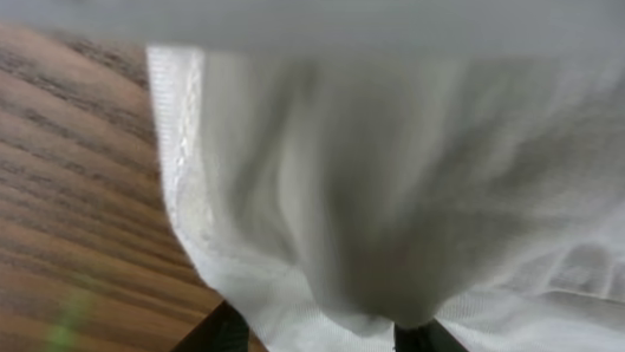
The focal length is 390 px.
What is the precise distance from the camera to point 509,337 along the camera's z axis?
10.1cm

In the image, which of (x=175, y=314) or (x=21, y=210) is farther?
(x=175, y=314)

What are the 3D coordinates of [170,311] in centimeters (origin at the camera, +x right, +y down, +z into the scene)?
(-3.7, 3.5, 10.0)

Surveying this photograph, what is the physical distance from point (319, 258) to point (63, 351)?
98mm

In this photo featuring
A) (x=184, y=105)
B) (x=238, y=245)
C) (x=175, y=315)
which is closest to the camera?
(x=184, y=105)

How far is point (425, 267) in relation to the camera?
0.260ft

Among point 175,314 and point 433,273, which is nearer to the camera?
point 433,273

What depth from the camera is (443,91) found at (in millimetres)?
57

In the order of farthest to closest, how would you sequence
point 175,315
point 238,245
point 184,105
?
point 175,315 > point 238,245 > point 184,105

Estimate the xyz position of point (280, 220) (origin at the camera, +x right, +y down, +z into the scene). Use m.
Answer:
(-0.006, 0.008, 0.073)

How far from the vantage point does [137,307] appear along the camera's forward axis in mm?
99

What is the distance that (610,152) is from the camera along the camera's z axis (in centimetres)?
6.2

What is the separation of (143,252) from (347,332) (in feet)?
0.18

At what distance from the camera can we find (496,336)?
3.97 inches

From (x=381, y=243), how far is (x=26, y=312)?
96mm

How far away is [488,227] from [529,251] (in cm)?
1.2

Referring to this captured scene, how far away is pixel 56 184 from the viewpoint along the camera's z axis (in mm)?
68

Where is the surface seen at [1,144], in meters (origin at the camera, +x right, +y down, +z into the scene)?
(-0.049, -0.005, 0.062)

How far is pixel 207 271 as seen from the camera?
84 millimetres

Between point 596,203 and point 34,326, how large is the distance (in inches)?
5.57

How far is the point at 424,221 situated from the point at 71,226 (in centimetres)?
6.9

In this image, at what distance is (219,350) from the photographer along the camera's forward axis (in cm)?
7.0

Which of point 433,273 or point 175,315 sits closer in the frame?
point 433,273
